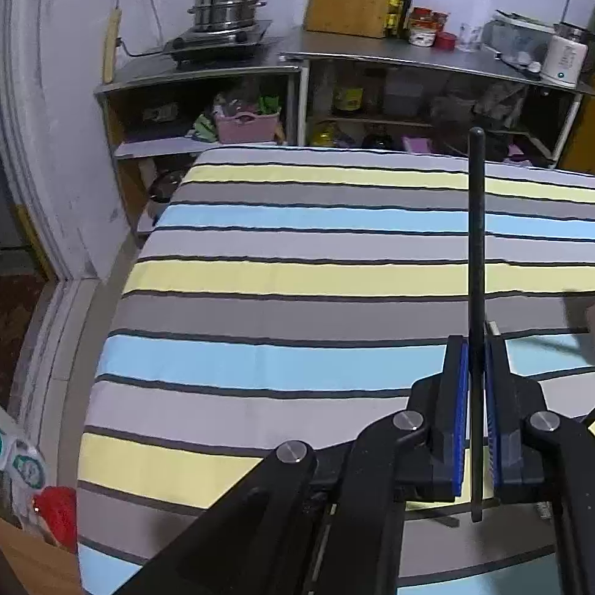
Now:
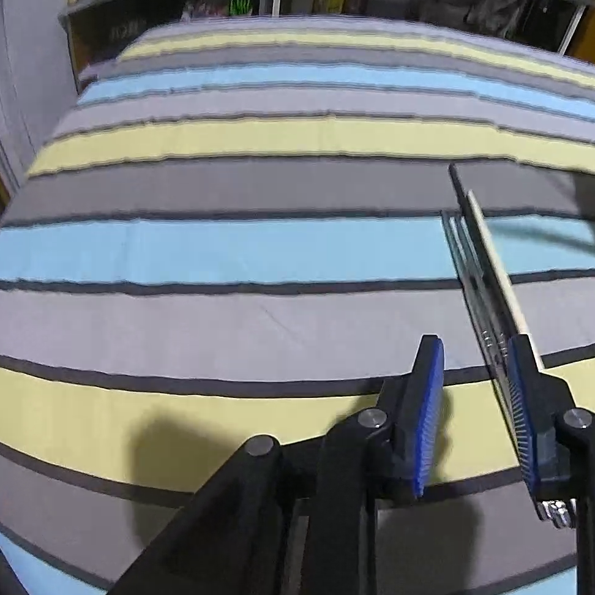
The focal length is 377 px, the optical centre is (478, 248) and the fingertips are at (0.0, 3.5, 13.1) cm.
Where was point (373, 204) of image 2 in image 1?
[429, 334]
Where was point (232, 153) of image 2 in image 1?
[323, 294]
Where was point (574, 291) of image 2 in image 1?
[561, 384]
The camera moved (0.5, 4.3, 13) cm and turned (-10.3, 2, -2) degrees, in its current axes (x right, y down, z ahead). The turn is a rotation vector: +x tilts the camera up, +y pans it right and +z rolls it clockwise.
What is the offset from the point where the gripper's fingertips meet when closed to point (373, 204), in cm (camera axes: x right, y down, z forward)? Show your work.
Same point in image 1: (429, 334)
Lens distortion: too large to triangulate
Depth ≈ 22.3 cm
Right of the camera ≈ -6.4 cm
Down from the camera ≈ -2.7 cm
Offset = (right, down, depth) - fingertips = (-6.4, -2.7, 22.3) - (0.0, 3.5, 13.1) = (-6.4, -6.2, 9.2) cm
Between the fingers? no
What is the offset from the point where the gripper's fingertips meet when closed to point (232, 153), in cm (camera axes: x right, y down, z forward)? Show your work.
Same point in image 1: (323, 294)
Lens distortion: too large to triangulate
Depth ≈ 21.2 cm
Right of the camera ≈ -16.9 cm
Down from the camera ≈ -6.5 cm
Offset = (right, down, depth) - fingertips = (-16.9, -6.5, 21.2) - (0.0, 3.5, 13.1) = (-16.9, -10.0, 8.1) cm
Between the fingers? no
